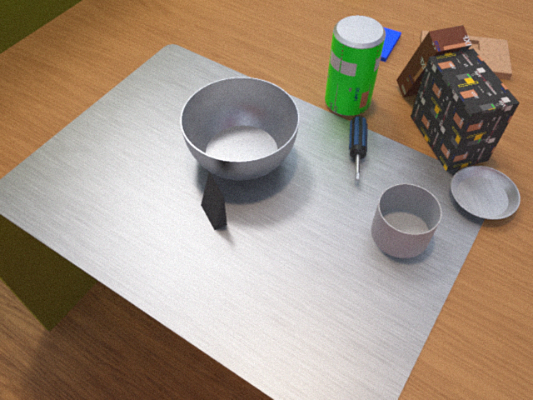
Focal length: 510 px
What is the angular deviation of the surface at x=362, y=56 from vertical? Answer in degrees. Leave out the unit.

0

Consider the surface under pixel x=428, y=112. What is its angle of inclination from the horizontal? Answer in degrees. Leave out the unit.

90

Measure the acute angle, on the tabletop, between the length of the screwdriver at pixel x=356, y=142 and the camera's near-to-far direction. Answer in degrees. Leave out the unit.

7

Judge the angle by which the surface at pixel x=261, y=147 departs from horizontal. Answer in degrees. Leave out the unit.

0

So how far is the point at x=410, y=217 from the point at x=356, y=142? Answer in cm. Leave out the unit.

12

